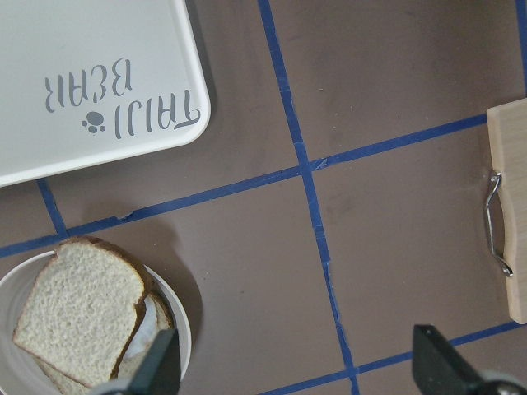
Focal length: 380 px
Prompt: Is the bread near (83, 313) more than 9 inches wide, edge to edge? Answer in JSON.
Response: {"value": false}

